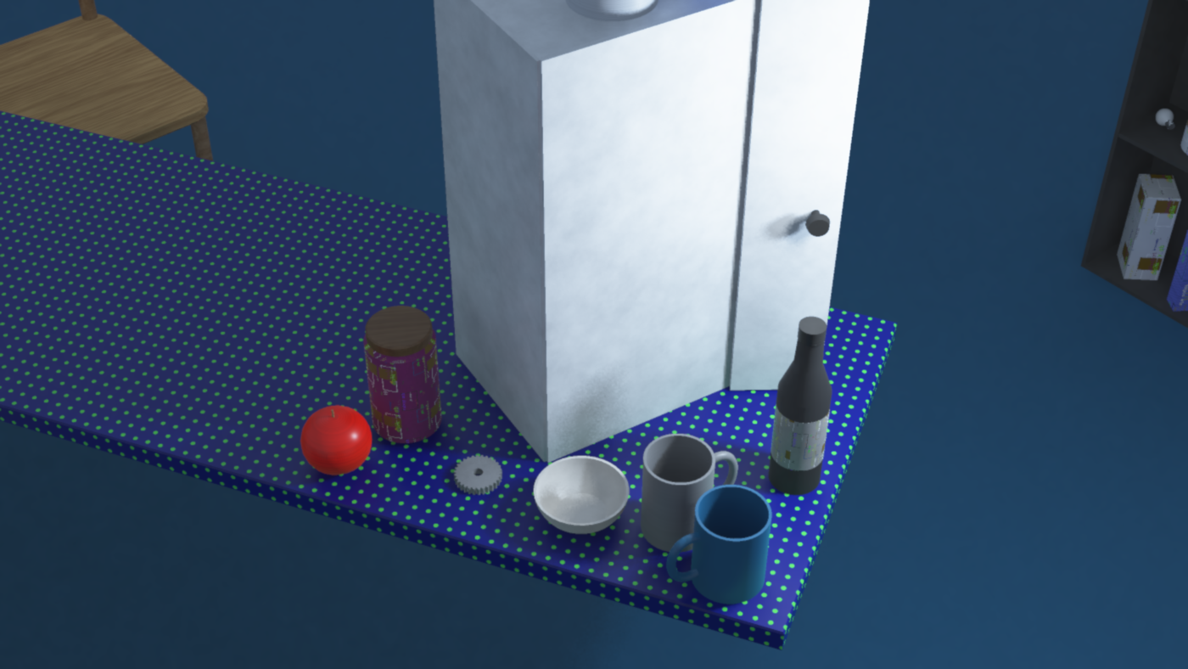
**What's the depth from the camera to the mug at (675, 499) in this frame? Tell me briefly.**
About 1.78 m from the camera.

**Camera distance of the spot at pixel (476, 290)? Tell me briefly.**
Looks like 1.94 m.

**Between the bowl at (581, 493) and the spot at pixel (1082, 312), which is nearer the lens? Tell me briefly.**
The bowl at (581, 493) is closest.

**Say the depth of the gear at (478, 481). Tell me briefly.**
About 1.90 m.

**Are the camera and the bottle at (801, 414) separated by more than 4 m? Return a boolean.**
false

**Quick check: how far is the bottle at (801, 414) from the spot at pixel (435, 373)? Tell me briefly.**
Best guess: 0.43 m.

